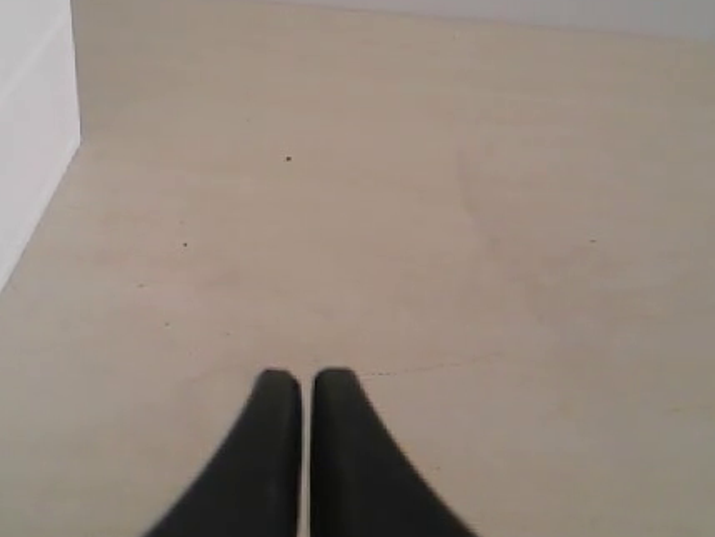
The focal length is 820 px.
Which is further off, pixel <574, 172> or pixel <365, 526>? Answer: Pixel <574, 172>
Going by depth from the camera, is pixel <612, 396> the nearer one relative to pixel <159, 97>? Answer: Yep
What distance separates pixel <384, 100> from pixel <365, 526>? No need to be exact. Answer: Around 44 centimeters
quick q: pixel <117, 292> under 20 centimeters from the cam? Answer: Nope
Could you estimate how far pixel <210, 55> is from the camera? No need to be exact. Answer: Around 52 centimeters
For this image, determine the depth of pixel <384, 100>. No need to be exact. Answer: Around 50 centimeters
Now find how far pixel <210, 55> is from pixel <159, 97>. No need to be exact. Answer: Around 7 centimeters
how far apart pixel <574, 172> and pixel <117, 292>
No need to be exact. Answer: Around 26 centimeters
